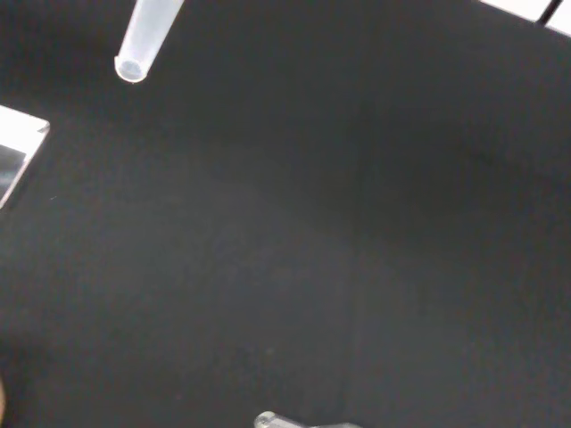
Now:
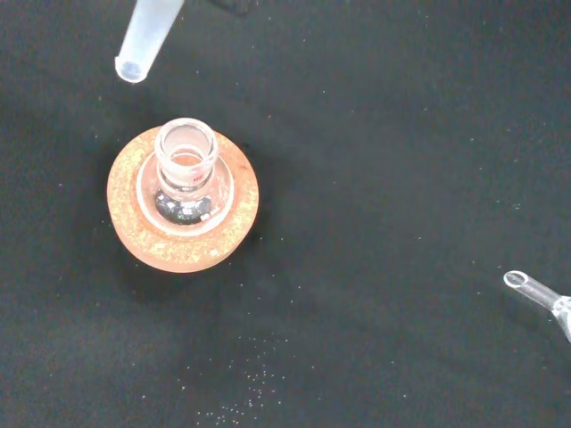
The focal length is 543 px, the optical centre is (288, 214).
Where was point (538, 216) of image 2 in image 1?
[290, 356]
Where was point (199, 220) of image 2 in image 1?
out of view
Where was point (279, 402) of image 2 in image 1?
out of view
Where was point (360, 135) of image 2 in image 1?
[117, 312]
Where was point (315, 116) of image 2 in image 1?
[71, 303]
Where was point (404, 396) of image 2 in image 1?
out of view
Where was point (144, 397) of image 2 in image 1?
out of view
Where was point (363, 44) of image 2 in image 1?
[119, 232]
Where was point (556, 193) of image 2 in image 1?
[305, 332]
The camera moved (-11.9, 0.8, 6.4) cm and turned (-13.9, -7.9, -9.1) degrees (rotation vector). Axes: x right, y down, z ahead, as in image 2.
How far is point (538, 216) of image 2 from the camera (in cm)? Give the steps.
In image 1: (290, 356)
Lens distortion: small
Without the rotation = (290, 356) rotated by (13.9, 7.9, 9.1) degrees = (352, 227)
Disparity in x = 352 - 538 = -186 px
Pixels from centre = 352 - 288 = 64 px
Depth = (focal length * move right - pixels from centre * move ahead) / disparity = (543 * (-11.9) - 64 * 6.4) / (-186) = (-6461.7 - 409.6) / (-186) = -6871.3 / (-186) = 36.9 cm
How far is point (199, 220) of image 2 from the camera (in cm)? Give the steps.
In image 1: out of view, so can't triangulate
Depth by eye ≈ 28.4 cm
